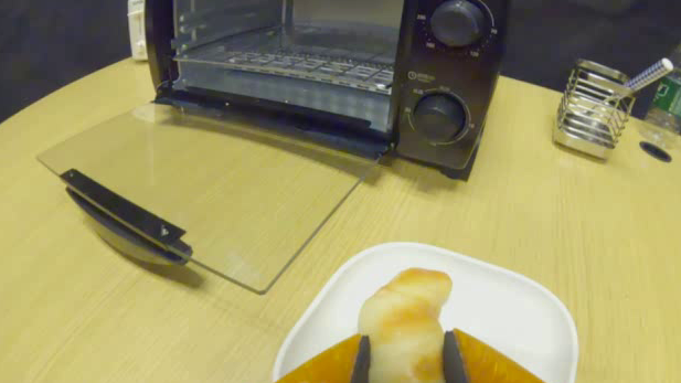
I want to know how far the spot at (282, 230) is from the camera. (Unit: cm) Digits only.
23.0

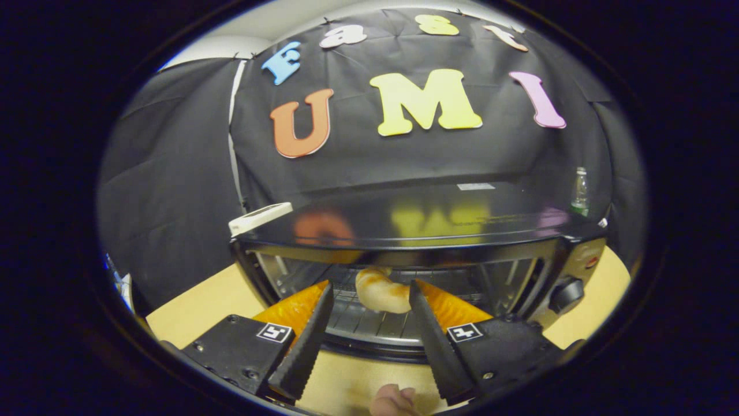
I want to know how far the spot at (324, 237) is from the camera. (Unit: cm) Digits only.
13.2

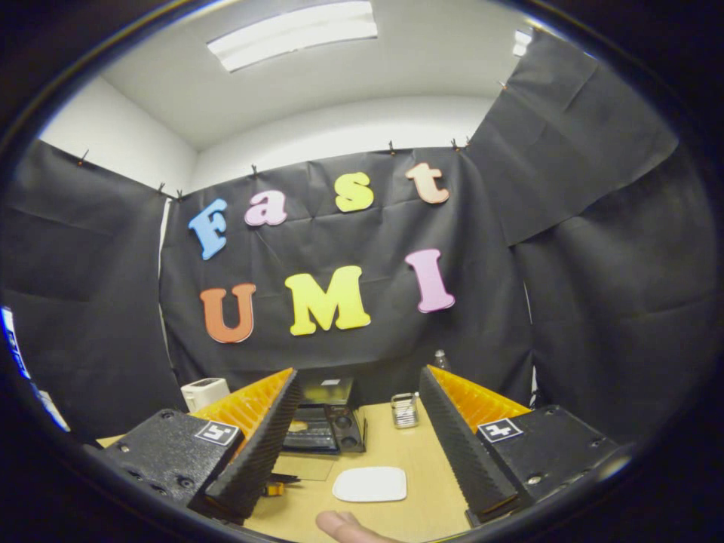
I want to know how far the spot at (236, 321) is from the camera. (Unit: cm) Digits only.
102.2

